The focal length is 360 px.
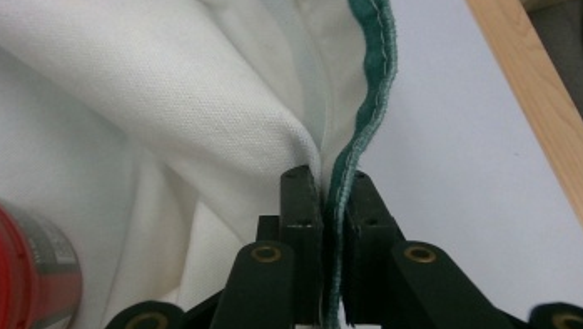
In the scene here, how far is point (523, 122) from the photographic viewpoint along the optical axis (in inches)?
9.78

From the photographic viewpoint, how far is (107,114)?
123mm

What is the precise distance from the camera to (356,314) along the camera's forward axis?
0.08 m

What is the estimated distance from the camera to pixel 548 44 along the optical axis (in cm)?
128.6

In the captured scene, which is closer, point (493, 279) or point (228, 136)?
point (228, 136)

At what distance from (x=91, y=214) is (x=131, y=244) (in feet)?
0.07

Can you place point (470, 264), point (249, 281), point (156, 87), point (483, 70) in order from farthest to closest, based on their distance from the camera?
point (483, 70) → point (470, 264) → point (156, 87) → point (249, 281)

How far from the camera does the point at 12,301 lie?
7.6 centimetres

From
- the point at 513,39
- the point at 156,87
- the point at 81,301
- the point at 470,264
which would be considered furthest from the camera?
the point at 513,39

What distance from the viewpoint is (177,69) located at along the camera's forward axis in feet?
0.36

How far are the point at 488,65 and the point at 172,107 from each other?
229 mm

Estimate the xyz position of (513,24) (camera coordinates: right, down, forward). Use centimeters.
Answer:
(18.6, -11.7, 30.4)

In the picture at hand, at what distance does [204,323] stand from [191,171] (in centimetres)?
7.3

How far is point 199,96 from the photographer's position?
0.11 meters

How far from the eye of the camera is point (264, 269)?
0.216 ft

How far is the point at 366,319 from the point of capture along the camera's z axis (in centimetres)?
7.9

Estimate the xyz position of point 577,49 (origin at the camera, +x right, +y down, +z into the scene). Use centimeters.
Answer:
(104.8, -42.2, 133.1)

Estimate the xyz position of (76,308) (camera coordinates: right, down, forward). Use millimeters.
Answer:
(-80, 53, 132)

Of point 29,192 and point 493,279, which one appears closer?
point 29,192

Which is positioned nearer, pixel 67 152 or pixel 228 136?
pixel 228 136

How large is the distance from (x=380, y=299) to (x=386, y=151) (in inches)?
5.38

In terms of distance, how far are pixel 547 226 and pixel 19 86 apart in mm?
297

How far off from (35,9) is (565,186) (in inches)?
13.25
